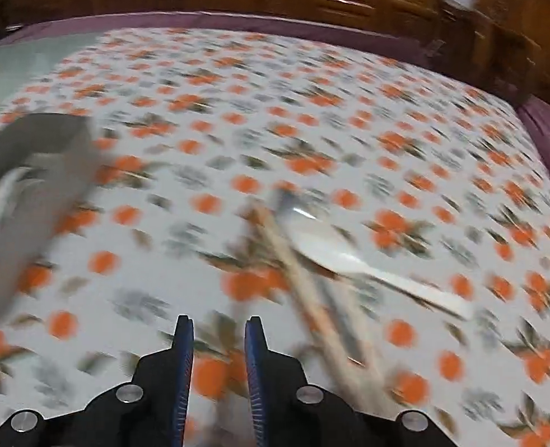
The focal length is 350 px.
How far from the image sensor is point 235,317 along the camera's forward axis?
215mm

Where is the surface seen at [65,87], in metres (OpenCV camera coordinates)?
(-0.314, -0.220, 0.433)

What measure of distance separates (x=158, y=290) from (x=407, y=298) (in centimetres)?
17.8

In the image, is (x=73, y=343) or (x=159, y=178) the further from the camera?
(x=159, y=178)

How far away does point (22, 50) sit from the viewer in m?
0.615

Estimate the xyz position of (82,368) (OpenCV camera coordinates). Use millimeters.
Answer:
(-118, 91, 177)

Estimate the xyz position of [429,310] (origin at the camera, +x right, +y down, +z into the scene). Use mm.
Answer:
(115, 61, 230)

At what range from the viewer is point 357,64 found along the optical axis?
1.718 feet

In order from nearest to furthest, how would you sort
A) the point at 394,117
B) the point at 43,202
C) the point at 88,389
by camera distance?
the point at 88,389 < the point at 43,202 < the point at 394,117

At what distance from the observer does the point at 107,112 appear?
375 millimetres

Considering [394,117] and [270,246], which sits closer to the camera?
[270,246]

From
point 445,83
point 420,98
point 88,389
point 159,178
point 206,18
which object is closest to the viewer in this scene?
point 88,389

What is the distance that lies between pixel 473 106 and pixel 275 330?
0.505 meters

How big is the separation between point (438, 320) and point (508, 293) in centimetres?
8.8

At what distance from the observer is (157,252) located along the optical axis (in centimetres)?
24.4

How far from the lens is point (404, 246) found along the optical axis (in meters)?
0.268

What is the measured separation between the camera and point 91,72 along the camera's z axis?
18.33 inches

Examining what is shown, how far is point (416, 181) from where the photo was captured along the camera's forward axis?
32.6cm

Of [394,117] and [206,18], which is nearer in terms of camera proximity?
[394,117]

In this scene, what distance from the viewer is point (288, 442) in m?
0.066

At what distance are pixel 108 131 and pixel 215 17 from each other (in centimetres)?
93.7

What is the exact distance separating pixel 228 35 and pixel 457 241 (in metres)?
0.541

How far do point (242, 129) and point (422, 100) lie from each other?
285 mm
